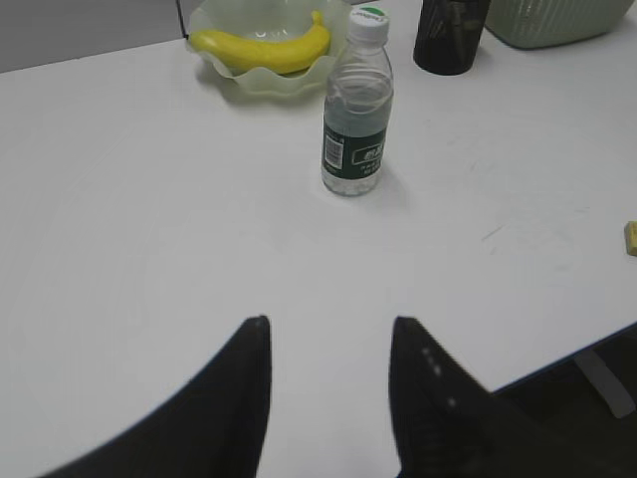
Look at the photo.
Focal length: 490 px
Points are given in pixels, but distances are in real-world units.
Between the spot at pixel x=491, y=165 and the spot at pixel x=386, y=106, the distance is 6 inches.
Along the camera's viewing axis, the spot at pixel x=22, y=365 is 14 inches out.
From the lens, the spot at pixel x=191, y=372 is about 14 inches away.
